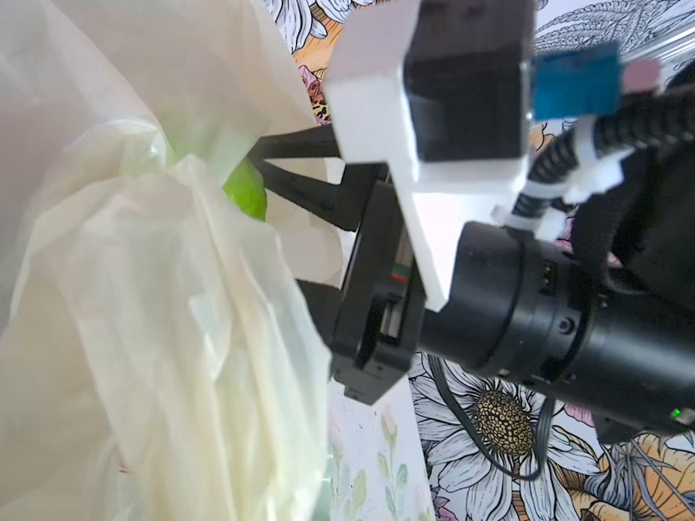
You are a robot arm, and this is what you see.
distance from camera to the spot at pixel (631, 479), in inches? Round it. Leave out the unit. 30
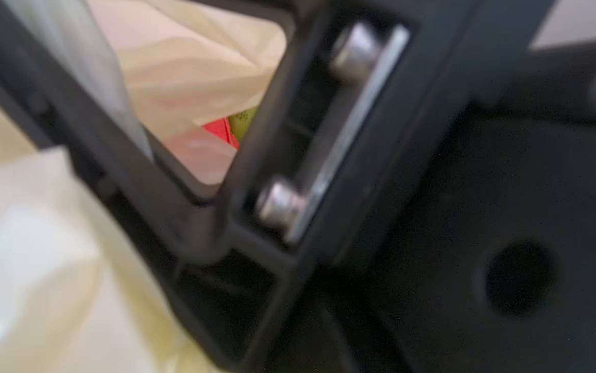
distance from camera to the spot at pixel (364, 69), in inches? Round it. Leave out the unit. 2
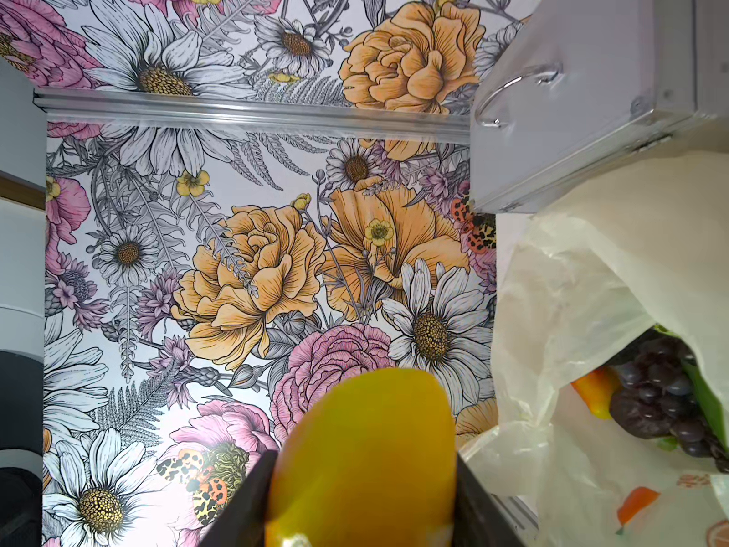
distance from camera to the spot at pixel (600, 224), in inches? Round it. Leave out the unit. 8
